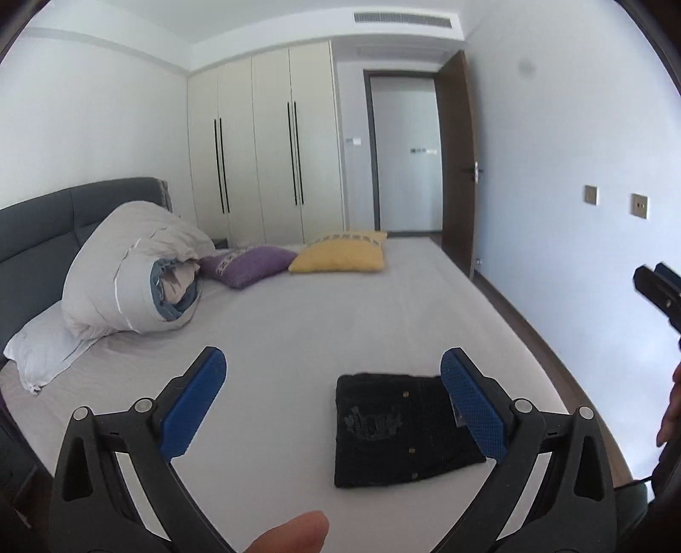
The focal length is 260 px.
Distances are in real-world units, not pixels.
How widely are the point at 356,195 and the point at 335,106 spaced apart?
46.18 inches

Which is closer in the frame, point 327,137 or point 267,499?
point 267,499

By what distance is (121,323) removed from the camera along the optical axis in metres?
0.661

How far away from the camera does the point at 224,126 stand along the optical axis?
235.5 cm

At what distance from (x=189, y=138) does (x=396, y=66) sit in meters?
2.835

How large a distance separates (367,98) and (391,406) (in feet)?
11.547

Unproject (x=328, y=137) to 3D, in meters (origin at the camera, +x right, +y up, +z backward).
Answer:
(-0.067, 1.500, -2.494)

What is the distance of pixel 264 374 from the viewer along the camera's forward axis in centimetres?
62.2

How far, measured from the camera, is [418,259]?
1391 mm

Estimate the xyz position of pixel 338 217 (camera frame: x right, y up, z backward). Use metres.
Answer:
(0.035, 0.663, -2.744)

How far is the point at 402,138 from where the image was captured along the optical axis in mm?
3250

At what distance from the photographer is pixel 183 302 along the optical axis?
2.864ft

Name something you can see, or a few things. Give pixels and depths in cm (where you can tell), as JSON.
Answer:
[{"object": "bed", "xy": [341, 323], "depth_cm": 83.4}, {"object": "white pillow", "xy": [38, 348]}]

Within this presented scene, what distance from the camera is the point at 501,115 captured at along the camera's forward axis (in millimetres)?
1705

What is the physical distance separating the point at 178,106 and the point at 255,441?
3.157 metres

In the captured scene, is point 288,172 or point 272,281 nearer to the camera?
point 272,281

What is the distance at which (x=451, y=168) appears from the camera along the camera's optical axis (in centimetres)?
282.7
